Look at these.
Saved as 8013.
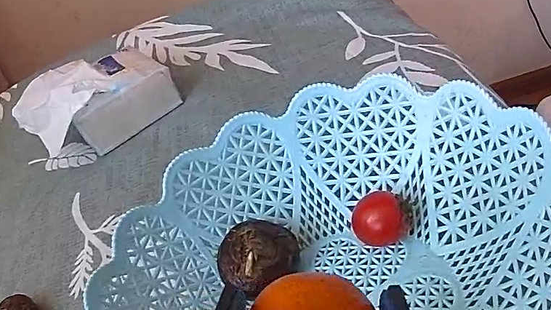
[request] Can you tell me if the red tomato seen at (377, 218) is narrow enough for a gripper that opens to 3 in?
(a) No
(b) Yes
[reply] (b)
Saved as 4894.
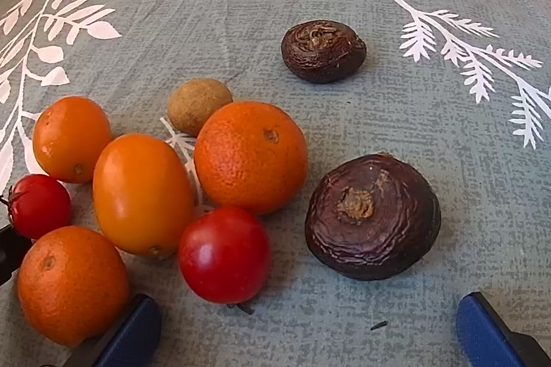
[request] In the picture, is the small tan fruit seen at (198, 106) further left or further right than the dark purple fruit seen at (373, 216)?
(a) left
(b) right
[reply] (a)
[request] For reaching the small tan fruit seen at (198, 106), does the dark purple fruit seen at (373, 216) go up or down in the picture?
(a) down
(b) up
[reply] (b)
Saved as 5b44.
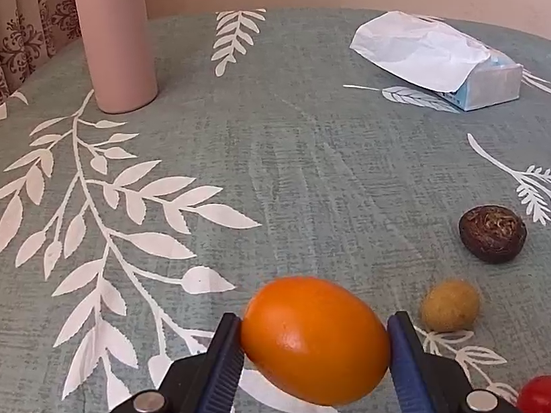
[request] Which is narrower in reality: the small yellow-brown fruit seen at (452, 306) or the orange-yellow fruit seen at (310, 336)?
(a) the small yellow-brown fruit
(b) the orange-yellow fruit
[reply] (a)
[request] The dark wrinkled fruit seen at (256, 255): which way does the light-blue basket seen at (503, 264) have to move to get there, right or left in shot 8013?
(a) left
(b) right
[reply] (a)
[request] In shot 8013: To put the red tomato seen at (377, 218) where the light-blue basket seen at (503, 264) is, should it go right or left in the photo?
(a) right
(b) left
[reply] (a)
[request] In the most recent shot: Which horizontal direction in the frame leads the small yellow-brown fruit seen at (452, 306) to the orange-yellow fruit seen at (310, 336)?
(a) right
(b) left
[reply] (b)
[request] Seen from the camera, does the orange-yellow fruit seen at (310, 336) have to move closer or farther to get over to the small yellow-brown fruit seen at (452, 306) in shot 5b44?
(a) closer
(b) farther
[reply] (b)
